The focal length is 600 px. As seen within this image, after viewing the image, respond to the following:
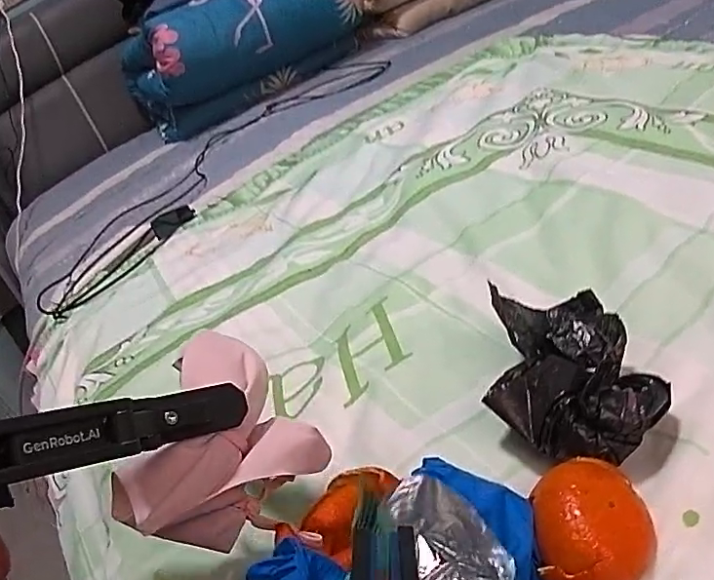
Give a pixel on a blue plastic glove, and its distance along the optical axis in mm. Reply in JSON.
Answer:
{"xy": [511, 521], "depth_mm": 207}

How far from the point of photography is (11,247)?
1.50 metres

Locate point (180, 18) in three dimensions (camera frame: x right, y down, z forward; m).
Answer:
(-0.439, -0.698, 1.357)

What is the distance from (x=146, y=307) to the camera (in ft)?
1.93

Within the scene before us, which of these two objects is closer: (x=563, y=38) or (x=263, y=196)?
(x=263, y=196)

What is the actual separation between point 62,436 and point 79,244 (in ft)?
3.50

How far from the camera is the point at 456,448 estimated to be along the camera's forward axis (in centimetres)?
28.9

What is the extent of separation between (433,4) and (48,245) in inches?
50.92

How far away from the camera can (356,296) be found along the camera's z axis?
462mm

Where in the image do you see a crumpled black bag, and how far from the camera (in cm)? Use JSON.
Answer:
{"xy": [567, 382], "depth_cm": 25.1}

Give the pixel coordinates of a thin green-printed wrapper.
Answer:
(371, 513)

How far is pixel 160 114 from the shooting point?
1634 mm

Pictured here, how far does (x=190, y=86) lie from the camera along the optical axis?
1415 millimetres

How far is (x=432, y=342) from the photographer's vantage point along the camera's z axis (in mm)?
376

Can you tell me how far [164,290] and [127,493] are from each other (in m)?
0.42

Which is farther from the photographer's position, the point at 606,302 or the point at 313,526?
the point at 606,302

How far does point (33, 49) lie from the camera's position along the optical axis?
1.63 meters

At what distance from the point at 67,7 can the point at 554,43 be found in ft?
5.15

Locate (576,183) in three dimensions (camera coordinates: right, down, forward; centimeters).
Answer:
(18.4, -9.5, 48.1)

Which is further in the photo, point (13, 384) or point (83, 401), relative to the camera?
point (13, 384)
